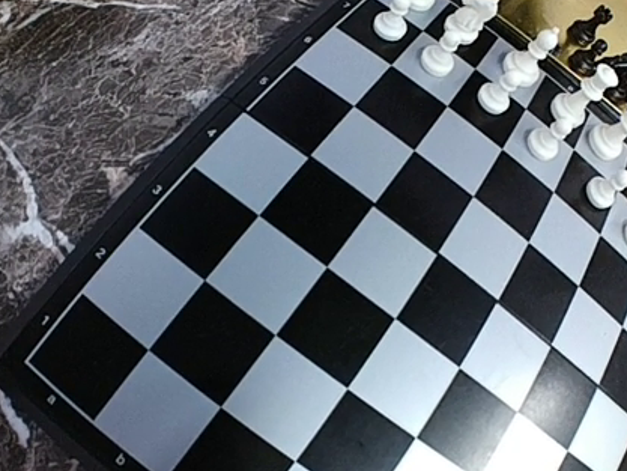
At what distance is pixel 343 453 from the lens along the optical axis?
16.8cm

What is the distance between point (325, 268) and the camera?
18.9cm

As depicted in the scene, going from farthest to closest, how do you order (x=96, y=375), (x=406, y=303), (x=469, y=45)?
(x=469, y=45) > (x=406, y=303) > (x=96, y=375)

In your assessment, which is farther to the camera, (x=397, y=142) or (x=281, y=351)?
(x=397, y=142)

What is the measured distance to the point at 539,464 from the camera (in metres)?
0.179

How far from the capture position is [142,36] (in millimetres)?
226

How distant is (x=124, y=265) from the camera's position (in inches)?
6.91

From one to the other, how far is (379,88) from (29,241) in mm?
161

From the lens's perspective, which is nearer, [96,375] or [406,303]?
[96,375]

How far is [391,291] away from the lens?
19.1cm

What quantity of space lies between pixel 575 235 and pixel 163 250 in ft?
0.581

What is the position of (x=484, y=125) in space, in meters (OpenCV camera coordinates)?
(0.078, -0.051, 0.224)

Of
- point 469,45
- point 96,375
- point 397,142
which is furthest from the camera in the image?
point 469,45

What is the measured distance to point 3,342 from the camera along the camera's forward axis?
15.8 centimetres

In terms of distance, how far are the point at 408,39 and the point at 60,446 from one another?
0.741 feet

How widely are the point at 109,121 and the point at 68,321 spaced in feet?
0.299

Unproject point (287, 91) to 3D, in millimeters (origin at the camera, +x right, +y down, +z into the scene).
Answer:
(-11, -60, 211)

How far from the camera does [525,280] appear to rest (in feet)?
0.666

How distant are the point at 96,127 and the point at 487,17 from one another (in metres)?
0.186

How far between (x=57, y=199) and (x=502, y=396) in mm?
195

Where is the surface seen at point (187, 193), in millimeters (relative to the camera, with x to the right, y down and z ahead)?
(-47, -16, 189)

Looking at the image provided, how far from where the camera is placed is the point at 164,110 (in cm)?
21.6

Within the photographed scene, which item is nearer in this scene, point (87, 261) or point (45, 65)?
point (87, 261)
